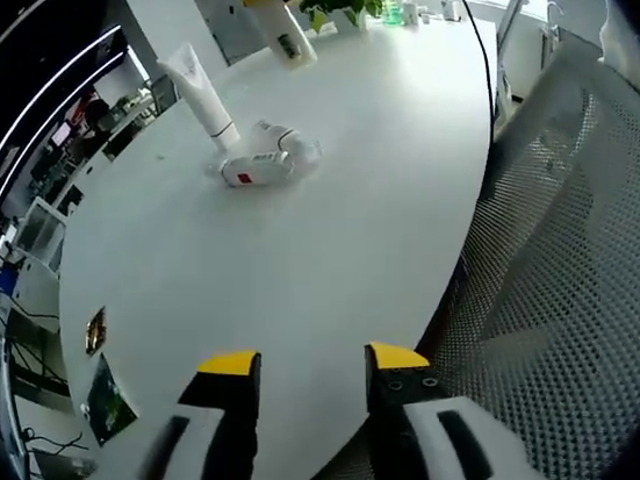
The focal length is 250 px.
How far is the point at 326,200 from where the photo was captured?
22.8cm

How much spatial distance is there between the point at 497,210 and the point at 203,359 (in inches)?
10.96

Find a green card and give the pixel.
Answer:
[110,400]

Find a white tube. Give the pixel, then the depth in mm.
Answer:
(202,92), 269 mm

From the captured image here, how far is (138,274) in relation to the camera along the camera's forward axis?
0.252 meters

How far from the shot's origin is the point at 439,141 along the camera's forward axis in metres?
0.236

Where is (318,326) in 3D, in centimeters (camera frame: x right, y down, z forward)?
(-0.1, 6.0, 16.5)

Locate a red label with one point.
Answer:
(245, 178)

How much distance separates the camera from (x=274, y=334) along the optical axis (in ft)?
0.555

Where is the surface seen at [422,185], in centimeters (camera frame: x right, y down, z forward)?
(9.5, -5.0, 20.9)

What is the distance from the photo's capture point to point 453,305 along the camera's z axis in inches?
5.92

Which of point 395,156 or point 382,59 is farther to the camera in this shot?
point 382,59

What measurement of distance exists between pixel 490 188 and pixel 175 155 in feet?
1.746

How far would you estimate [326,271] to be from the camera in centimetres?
18.8

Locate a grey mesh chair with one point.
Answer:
(587, 259)

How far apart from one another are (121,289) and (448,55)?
792 millimetres

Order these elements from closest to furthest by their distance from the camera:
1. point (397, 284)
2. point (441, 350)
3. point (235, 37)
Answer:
point (441, 350)
point (397, 284)
point (235, 37)

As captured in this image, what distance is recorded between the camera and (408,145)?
244 mm

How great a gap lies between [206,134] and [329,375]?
0.477m

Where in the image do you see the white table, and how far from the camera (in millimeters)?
(320, 259), 195 millimeters

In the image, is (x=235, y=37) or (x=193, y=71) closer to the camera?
(x=193, y=71)

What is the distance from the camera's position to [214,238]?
243 mm
